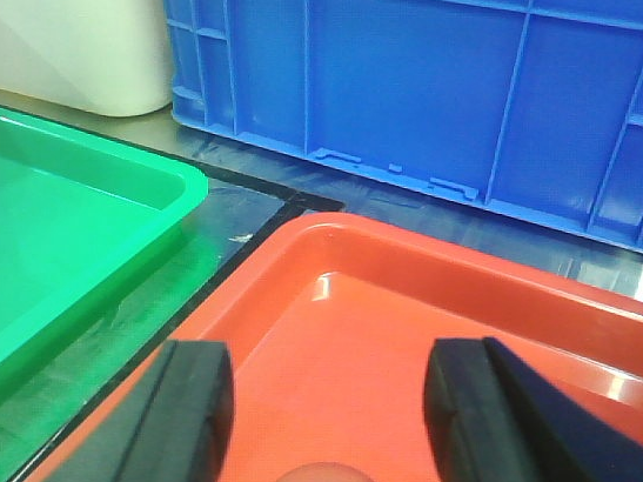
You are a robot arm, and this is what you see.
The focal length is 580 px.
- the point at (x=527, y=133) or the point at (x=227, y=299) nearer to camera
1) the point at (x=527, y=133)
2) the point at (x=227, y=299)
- 2
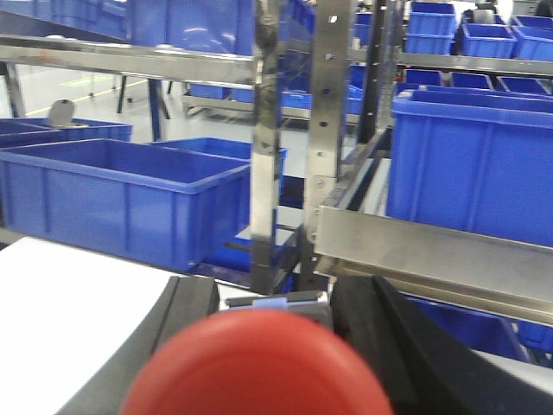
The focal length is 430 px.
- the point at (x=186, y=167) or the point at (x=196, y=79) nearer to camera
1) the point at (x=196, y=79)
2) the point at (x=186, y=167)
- 1
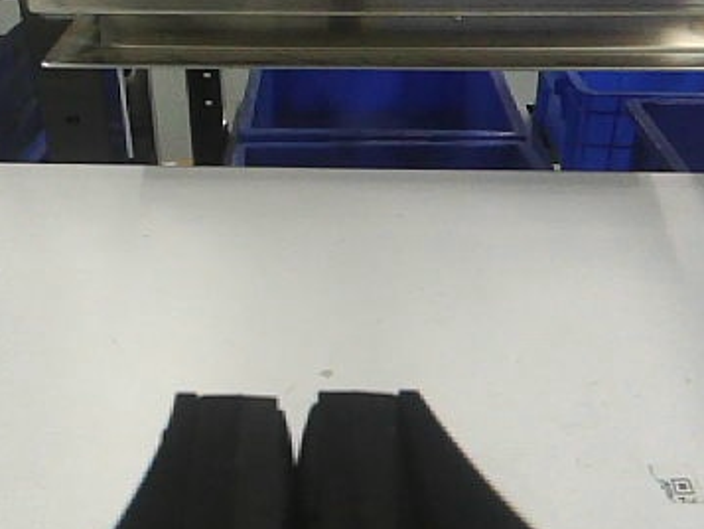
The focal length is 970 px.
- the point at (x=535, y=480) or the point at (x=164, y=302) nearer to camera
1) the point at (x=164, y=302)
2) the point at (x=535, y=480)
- 2
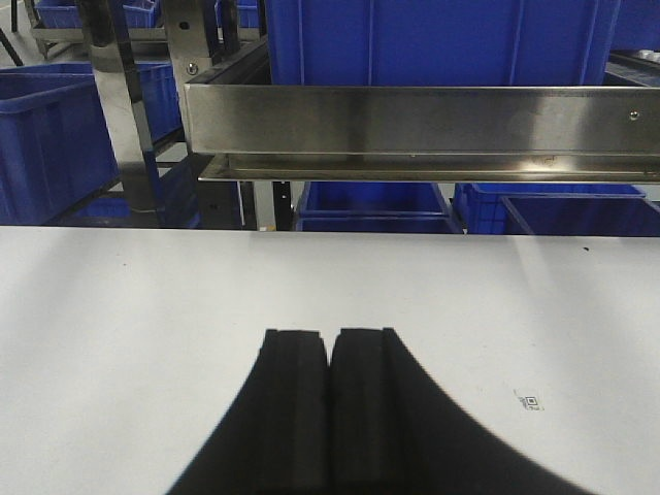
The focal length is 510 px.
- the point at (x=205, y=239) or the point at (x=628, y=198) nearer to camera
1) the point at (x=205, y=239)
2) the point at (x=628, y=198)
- 1
